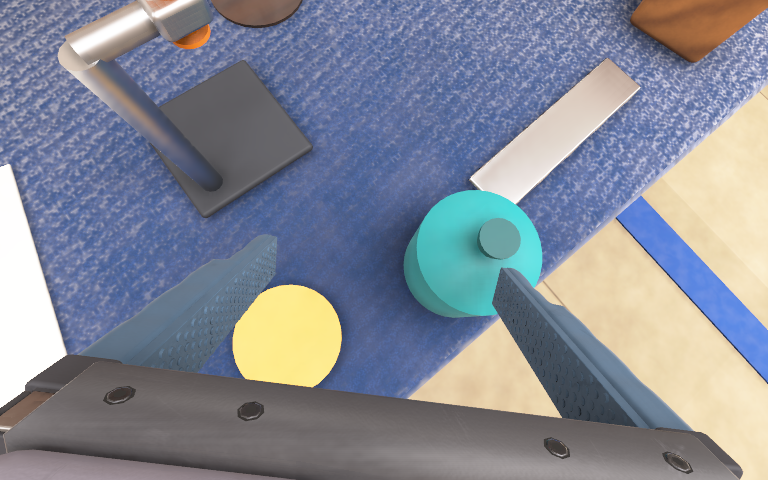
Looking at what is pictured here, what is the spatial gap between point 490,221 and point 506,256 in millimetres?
24

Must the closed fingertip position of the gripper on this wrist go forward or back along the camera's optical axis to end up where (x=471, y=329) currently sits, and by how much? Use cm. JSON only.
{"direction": "forward", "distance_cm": 10.9}

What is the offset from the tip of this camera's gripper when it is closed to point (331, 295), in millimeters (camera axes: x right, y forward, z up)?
(-48, 107, -31)

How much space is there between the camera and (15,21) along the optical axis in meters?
0.354

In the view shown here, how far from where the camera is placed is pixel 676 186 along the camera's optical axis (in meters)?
1.252

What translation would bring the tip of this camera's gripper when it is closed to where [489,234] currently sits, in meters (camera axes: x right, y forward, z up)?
(0.063, 0.012, 0.021)

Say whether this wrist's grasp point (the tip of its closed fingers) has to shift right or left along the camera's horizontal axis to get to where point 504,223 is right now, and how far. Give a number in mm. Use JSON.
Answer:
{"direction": "right", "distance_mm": 73}

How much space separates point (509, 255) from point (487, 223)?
0.024 metres

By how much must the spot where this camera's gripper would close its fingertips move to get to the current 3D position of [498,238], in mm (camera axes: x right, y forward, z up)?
(69, 11, 19)

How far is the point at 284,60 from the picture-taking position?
0.366 m

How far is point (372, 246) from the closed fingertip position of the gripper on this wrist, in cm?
12.1

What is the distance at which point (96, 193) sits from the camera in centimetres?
32.0

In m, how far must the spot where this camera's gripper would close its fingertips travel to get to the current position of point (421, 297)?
0.096

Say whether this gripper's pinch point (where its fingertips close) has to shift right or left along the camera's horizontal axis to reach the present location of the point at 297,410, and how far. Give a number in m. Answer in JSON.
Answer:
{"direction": "left", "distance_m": 0.019}

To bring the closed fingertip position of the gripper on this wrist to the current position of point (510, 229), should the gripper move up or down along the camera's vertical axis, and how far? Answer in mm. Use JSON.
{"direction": "up", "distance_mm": 24}

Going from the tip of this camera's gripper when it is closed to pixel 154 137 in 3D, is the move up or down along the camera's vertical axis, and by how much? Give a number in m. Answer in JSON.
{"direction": "up", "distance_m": 0.084}

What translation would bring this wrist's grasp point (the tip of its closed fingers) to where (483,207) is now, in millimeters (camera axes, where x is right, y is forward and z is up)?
(69, 45, 41)

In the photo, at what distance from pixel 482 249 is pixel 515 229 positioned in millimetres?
25

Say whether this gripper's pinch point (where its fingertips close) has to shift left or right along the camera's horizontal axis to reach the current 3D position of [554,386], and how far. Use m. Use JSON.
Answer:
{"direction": "right", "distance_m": 0.063}

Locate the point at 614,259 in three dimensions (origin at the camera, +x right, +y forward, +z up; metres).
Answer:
(0.760, 1.173, -0.064)
